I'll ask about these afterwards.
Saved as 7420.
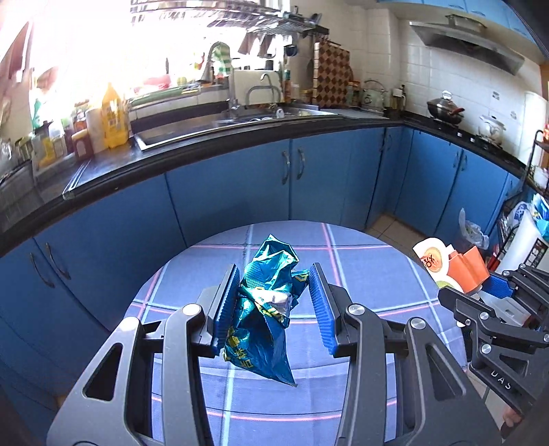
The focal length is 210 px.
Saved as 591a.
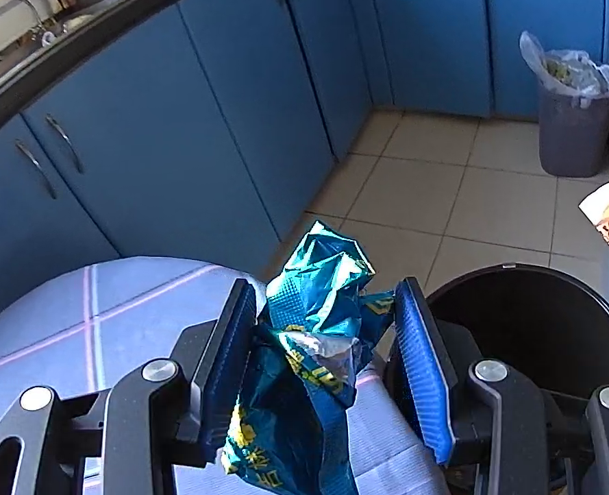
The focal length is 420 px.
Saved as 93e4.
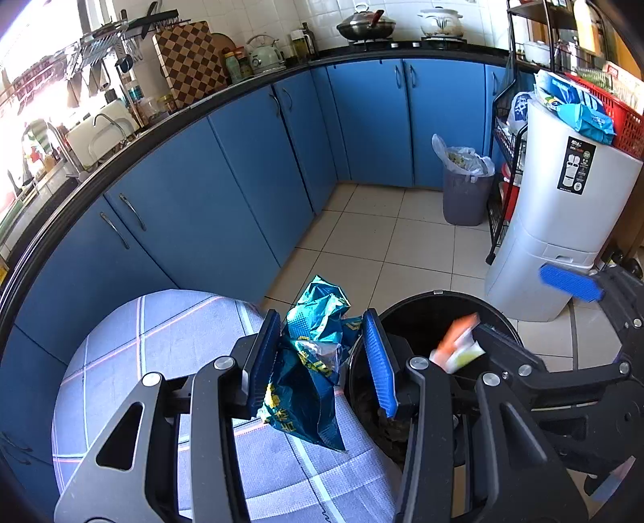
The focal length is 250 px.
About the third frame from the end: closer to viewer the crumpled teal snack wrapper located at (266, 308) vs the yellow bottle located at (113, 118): The crumpled teal snack wrapper
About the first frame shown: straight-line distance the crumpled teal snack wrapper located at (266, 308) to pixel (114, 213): 43.5 centimetres
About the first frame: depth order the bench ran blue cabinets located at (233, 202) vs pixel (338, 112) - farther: Pixel (338, 112)
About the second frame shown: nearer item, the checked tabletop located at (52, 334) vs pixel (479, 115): The checked tabletop located at (52, 334)
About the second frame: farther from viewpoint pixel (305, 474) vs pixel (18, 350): Pixel (18, 350)
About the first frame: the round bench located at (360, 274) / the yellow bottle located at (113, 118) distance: 83.8 centimetres
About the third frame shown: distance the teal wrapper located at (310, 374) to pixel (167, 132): 67.0 centimetres
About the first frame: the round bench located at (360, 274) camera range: 35.5 centimetres
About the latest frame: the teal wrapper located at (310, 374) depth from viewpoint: 9.5 centimetres
